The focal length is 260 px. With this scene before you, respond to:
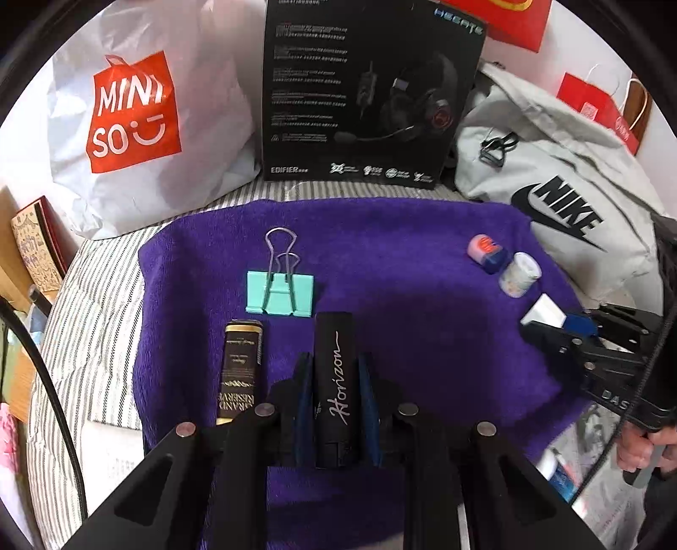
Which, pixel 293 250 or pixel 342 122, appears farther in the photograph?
pixel 342 122

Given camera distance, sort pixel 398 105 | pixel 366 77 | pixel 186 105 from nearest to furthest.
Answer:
pixel 186 105
pixel 366 77
pixel 398 105

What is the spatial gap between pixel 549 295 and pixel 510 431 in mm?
144

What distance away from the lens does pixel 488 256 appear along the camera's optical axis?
19.9cm

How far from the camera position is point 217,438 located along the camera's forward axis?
67 mm

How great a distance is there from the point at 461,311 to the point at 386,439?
14.3 cm

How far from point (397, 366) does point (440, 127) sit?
0.250 meters

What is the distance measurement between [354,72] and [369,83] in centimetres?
1.8

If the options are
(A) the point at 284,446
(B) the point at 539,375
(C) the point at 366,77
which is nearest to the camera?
(A) the point at 284,446

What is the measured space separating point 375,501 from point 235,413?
87 millimetres

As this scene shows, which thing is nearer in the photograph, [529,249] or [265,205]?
[265,205]

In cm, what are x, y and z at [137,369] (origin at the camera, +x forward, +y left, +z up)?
(10.0, 10.0, -3.8)

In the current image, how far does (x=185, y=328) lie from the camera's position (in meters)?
0.136

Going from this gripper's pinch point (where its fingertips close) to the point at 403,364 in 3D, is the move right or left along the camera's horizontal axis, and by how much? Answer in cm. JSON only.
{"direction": "right", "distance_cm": 4.3}

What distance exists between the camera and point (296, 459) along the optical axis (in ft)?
0.208

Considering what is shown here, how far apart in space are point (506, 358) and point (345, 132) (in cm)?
25.1

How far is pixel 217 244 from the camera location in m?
0.170

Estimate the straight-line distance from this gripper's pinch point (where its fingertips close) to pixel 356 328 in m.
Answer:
0.039

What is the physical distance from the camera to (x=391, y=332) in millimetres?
165

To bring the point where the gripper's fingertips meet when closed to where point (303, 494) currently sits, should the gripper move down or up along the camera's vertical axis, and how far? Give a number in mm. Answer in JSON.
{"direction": "down", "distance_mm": 67}

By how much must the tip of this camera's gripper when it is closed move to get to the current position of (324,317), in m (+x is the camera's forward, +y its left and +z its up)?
(0.000, 0.005, 0.023)

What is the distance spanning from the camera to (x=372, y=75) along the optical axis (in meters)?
0.176

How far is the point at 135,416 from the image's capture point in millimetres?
114

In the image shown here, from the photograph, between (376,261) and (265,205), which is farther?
(376,261)

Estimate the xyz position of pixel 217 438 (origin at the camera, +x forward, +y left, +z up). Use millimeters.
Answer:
(67, 37, -46)

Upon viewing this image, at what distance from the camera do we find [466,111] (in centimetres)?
22.2

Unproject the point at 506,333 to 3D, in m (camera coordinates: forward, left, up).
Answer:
(0.173, -0.137, -0.032)
